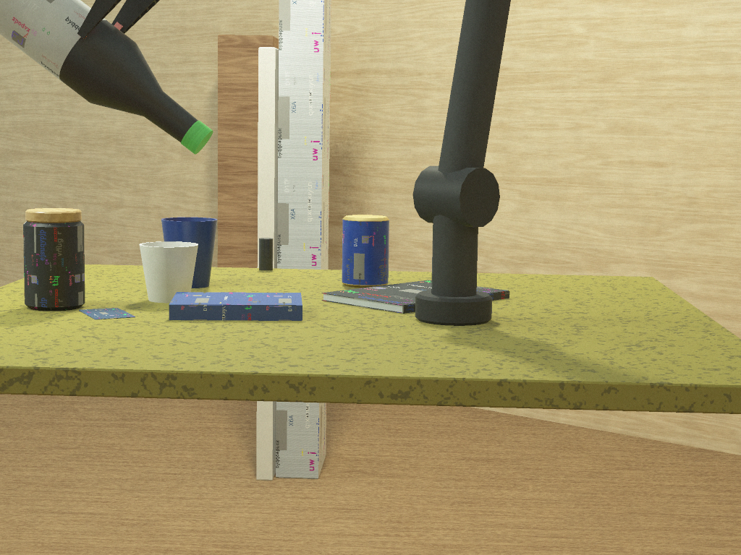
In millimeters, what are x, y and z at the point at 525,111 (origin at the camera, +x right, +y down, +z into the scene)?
(537, -574, 4315)

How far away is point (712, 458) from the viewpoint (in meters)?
3.910

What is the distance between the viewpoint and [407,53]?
15.075 ft

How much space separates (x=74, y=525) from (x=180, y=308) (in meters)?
1.743

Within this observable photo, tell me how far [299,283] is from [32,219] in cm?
48.4

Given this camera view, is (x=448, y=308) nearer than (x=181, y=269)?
Yes

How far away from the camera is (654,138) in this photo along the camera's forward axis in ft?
13.238

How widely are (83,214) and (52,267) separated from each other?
4.232 meters

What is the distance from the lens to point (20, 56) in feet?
19.564

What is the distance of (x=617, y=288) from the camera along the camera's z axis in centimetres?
200.0

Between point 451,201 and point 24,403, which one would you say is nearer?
point 451,201

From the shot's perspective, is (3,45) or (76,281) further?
(3,45)

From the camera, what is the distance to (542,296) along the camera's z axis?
1894mm

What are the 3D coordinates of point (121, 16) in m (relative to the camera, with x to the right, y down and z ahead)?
(-0.258, -0.270, 1.291)

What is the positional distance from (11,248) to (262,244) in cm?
428.1

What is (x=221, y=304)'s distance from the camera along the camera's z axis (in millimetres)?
1620

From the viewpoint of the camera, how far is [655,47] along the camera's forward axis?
400.4 cm

